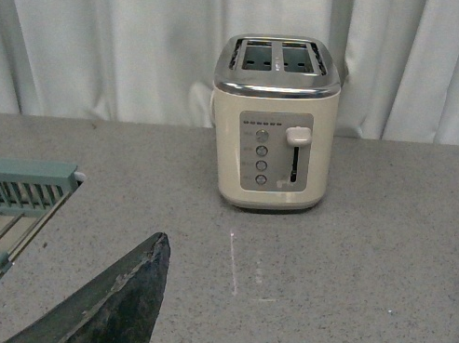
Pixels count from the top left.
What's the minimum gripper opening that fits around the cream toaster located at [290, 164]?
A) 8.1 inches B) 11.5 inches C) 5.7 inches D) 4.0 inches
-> C
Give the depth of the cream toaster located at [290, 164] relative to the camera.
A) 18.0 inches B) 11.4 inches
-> A
